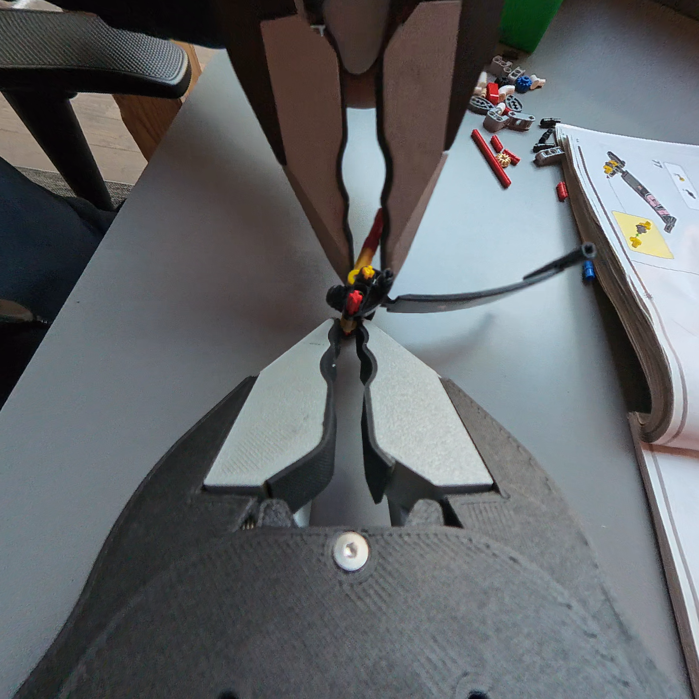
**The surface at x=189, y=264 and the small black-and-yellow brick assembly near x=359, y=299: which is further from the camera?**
surface at x=189, y=264

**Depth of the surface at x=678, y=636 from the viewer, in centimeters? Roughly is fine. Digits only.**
13

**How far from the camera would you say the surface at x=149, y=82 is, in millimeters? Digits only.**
274

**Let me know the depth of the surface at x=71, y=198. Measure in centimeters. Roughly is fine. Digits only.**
32

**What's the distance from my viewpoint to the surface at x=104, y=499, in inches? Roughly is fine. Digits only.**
5

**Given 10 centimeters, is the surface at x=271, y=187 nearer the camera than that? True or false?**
False

